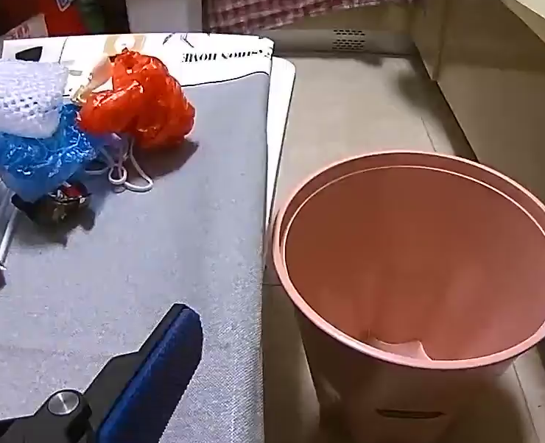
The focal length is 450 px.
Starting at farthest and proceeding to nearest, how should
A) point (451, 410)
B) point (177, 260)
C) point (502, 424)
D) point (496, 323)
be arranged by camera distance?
point (502, 424) > point (496, 323) > point (451, 410) > point (177, 260)

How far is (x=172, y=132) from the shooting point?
1.201 feet

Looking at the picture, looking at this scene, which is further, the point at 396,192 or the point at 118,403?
the point at 396,192

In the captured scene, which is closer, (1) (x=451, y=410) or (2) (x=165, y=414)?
(2) (x=165, y=414)

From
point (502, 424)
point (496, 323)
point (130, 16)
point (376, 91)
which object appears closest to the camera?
point (496, 323)

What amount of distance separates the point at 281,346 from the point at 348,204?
0.783 ft

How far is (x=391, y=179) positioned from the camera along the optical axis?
0.447 metres

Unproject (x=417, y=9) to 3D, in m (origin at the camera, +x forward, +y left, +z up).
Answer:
(1.105, -0.383, 0.587)

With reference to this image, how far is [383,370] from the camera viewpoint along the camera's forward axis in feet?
0.912

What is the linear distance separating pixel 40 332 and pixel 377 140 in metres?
0.853

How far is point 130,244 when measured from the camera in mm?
308

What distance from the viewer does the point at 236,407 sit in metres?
0.199

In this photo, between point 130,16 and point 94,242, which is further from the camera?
point 130,16

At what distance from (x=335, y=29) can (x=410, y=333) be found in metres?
1.051

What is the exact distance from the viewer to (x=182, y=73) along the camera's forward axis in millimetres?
523

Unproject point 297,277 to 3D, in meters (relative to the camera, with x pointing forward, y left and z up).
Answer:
(0.410, -0.022, -0.051)

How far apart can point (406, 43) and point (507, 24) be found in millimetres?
808

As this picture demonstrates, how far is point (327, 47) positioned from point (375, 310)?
1037 millimetres

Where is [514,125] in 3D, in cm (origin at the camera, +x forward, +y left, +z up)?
(56.6, -34.0, 13.6)

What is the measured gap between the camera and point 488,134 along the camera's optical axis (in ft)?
2.205

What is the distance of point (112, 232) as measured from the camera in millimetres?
320

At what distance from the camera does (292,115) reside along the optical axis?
1.075m

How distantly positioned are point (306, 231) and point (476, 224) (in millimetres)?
179
